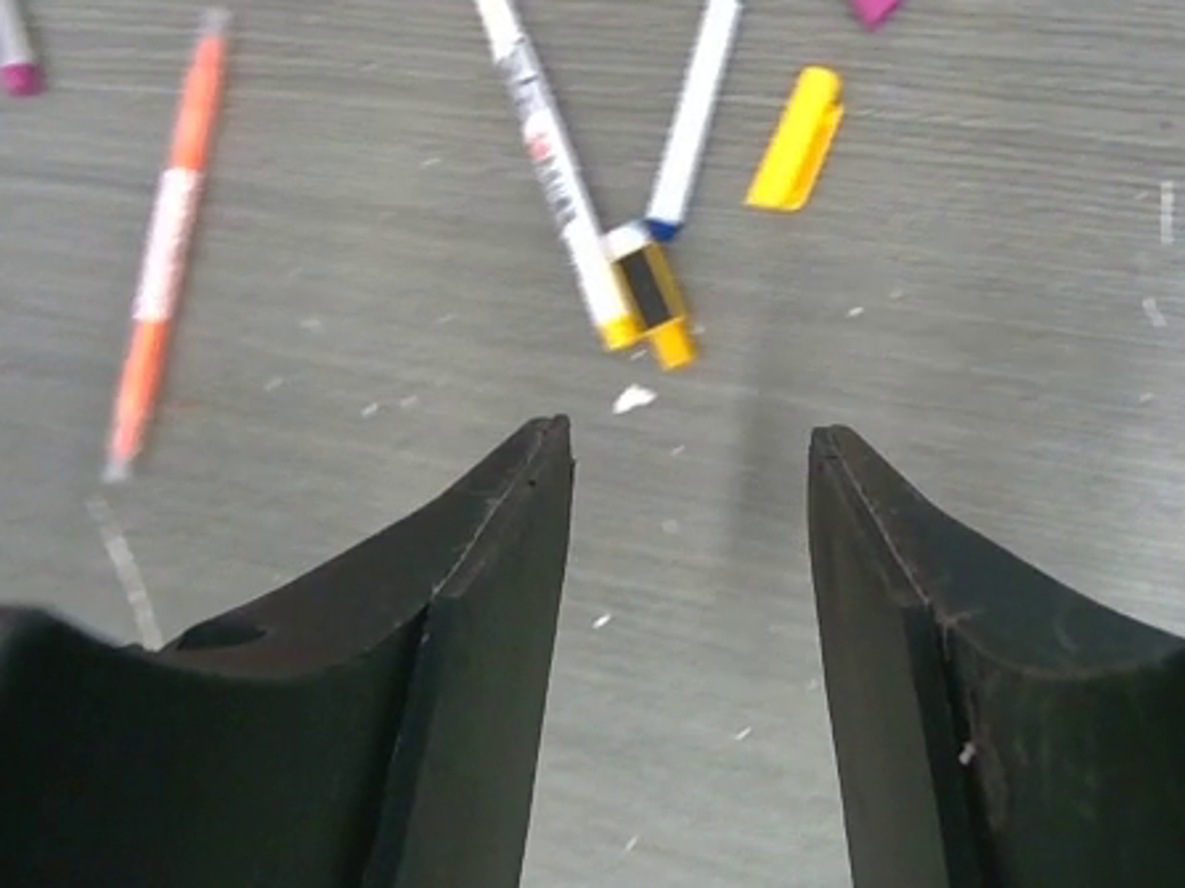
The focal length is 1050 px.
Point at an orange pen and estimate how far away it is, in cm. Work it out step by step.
Pixel: (160, 242)
Opposite edges: (119, 480), (217, 11)
Apparent span = √((217 − 119)² + (480 − 11)²) = 479 px
True span ≈ 15.5 cm
Depth = focal length × true span / apparent span = 1050 × 15.5 / 479 = 34.0 cm
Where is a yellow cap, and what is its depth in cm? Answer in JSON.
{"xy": [793, 136], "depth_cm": 28.7}
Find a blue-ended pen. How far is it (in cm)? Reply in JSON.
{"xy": [695, 83], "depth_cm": 29.8}
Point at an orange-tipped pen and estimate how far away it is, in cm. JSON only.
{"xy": [544, 149], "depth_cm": 30.2}
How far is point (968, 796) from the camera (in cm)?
6.0
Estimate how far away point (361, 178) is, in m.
0.324
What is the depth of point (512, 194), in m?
0.313
